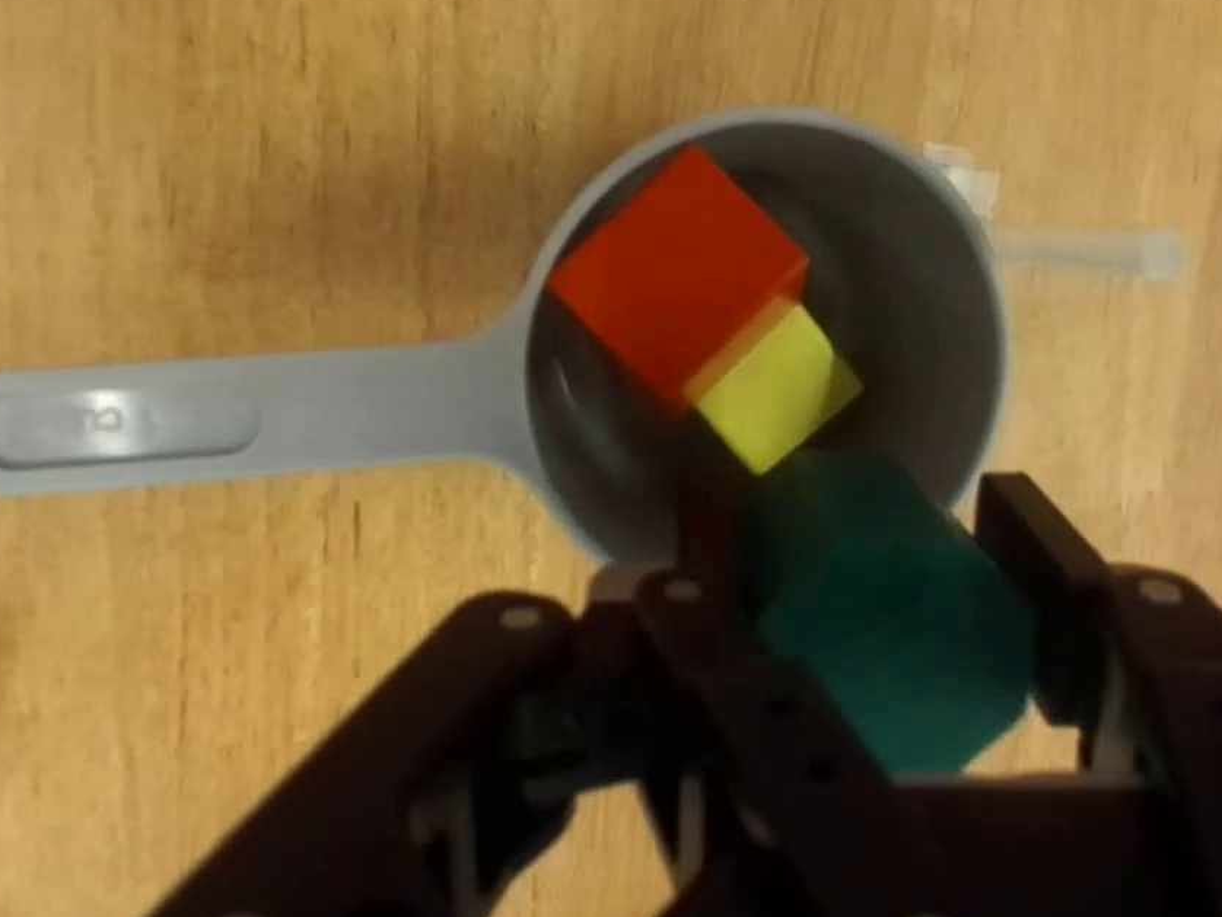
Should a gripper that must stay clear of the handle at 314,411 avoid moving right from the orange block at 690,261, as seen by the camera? no
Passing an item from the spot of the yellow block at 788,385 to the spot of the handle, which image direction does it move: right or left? left
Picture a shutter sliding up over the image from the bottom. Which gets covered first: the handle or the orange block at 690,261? the handle
